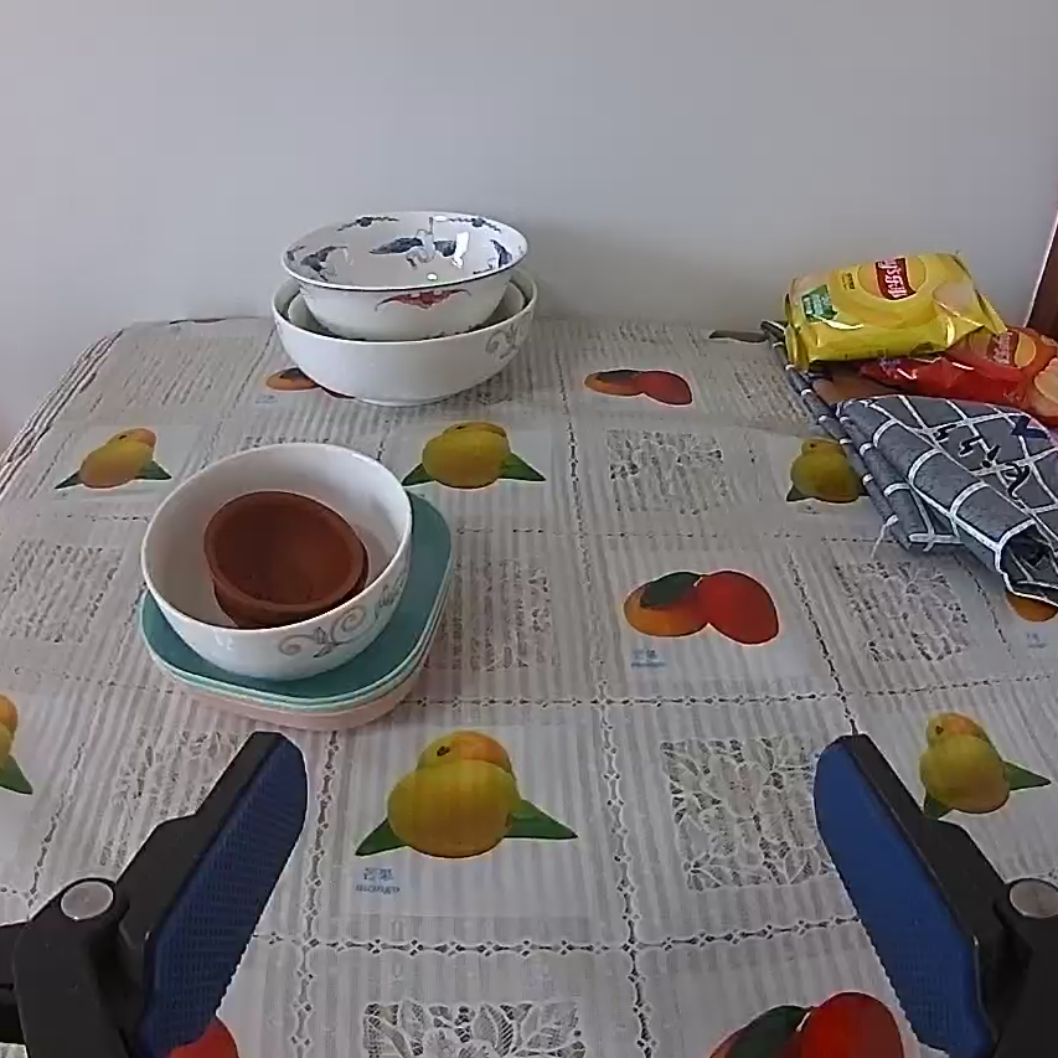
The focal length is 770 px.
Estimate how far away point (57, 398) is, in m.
0.518
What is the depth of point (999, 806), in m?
0.311
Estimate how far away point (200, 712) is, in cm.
32.4
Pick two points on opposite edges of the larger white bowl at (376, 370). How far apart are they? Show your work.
True size: about 16.9 cm
Edges: (284, 347), (528, 334)
Size in pixels = sqrt((528 - 284)^2 + (347 - 334)^2) = 244 px
